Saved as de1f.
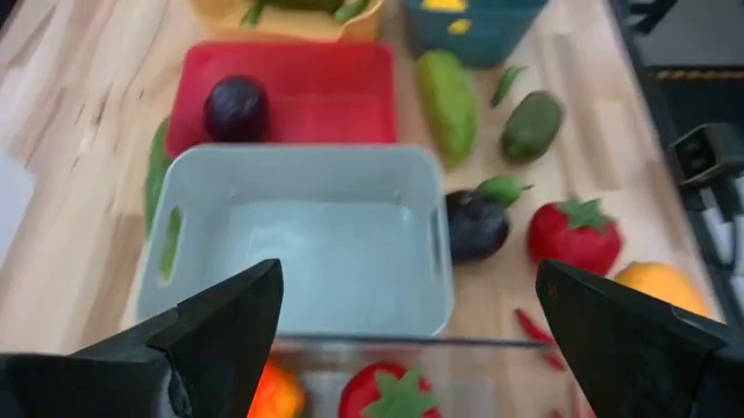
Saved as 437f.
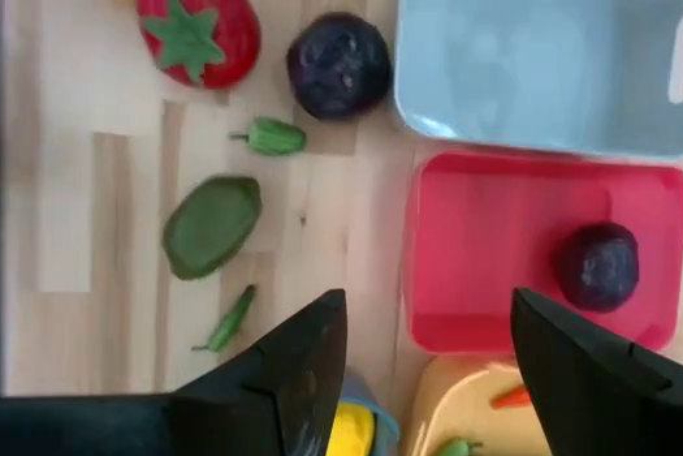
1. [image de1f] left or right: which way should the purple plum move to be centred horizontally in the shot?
right
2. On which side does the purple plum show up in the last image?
right
